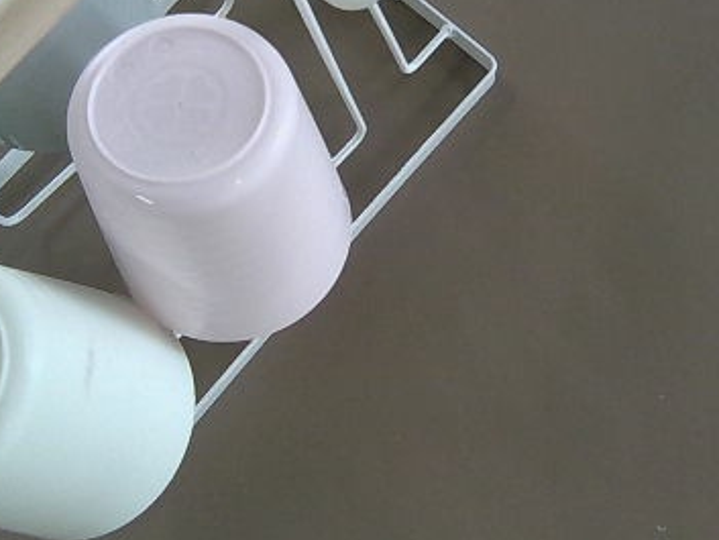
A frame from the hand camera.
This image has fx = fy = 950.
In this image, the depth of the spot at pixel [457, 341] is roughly 38 centimetres.
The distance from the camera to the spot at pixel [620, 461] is 37 centimetres.
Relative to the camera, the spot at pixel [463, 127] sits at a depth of 39 centimetres.
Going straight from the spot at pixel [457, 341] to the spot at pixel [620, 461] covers 8 centimetres.
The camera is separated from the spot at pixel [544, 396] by 37 centimetres.
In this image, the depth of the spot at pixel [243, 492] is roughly 38 centimetres.
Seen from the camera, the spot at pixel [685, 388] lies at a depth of 37 centimetres.
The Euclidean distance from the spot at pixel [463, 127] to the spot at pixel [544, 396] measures 11 centimetres.
